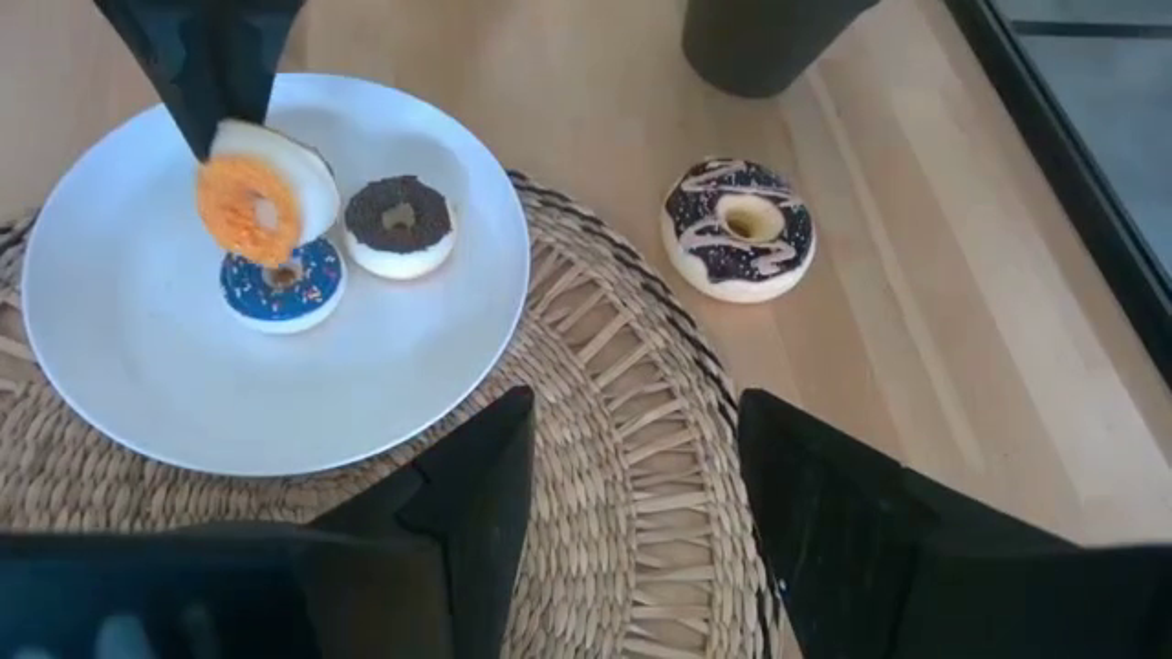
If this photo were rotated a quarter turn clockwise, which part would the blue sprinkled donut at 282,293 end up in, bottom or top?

Top.

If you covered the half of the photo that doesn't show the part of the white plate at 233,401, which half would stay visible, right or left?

Left.

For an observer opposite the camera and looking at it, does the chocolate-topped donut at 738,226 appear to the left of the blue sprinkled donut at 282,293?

Yes.

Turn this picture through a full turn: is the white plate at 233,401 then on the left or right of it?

Left.

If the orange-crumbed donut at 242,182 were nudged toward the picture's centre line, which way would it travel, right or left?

Right.

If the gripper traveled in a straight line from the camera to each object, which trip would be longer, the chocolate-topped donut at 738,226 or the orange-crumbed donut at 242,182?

The chocolate-topped donut.

